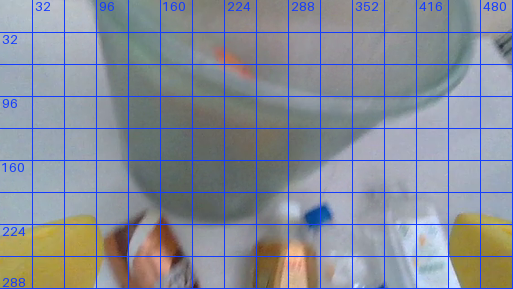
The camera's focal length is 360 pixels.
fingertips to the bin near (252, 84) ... 6.7 centimeters.
